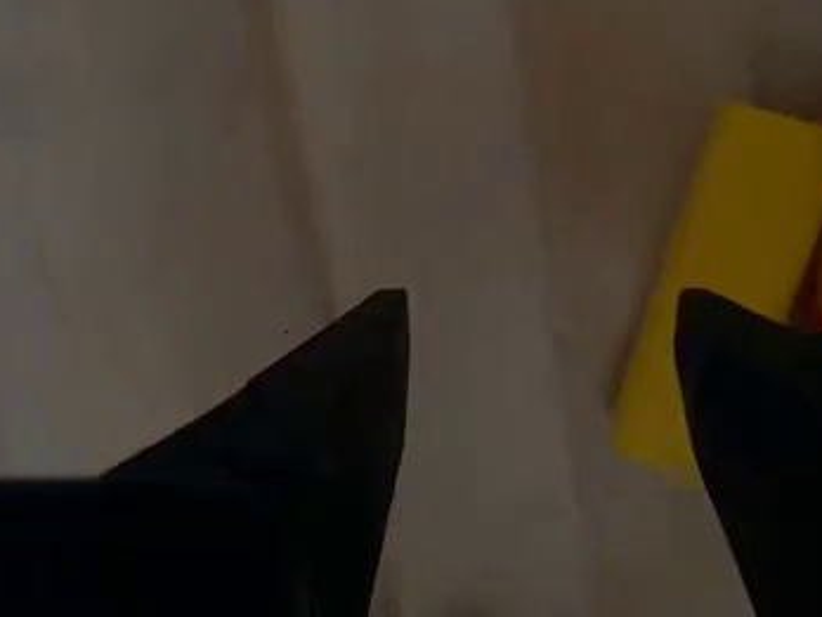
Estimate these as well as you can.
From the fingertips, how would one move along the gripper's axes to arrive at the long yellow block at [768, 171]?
4.5 cm to the right; 1.0 cm up; 4.4 cm forward.

